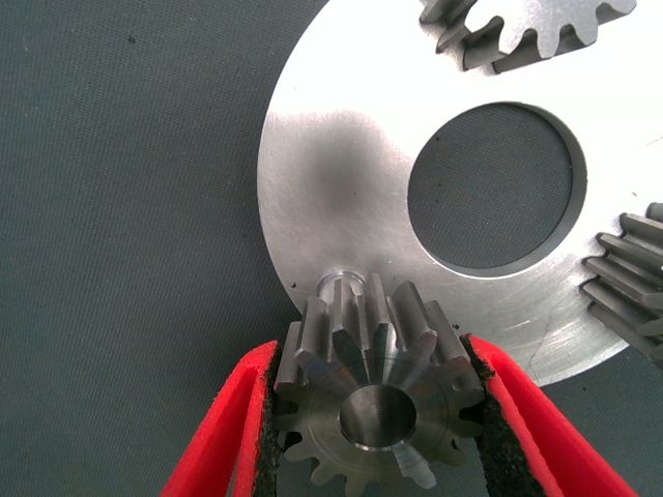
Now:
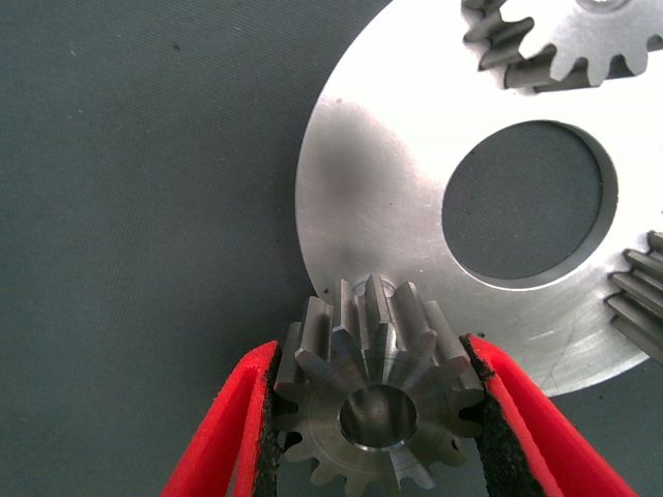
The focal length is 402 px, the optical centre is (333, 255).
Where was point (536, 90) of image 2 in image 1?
[495, 69]
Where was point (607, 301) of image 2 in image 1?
[583, 288]
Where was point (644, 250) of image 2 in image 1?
[618, 232]
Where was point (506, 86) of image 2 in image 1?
[465, 67]
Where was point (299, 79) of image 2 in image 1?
[257, 69]
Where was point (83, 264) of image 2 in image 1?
[47, 266]
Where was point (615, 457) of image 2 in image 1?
[603, 450]
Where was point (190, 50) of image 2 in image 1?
[145, 43]
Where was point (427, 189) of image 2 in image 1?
[391, 177]
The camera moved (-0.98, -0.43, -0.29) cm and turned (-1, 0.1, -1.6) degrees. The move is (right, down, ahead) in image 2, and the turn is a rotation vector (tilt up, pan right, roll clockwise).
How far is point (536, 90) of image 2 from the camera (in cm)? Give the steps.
Match in image 1: (495, 69)
Lens distortion: small
With the camera's turn undone = (495, 69) rotated by (1, -0.1, 1.6) degrees = (501, 65)
Shift in x = 501 - 536 = -35 px
Pixels from centre = 501 - 333 = 168 px
Depth = (focal length · move right - pixels from centre · move ahead) / shift = (402 · (-0.98) - 168 · (-0.29)) / (-35) = (-393.96 - (-48.72)) / (-35) = -345.24 / (-35) = 9.9 cm
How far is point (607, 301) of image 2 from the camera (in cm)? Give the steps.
Match in image 1: (583, 288)
Lens distortion: small
With the camera's turn undone = (583, 288) rotated by (1, -0.1, 1.6) degrees = (581, 288)
Shift in x = 581 - 607 = -26 px
Pixels from centre = 581 - 333 = 248 px
Depth = (focal length · move right - pixels from centre · move ahead) / shift = (402 · (-0.98) - 248 · (-0.29)) / (-26) = (-393.96 - (-71.92)) / (-26) = -322.04 / (-26) = 12.4 cm
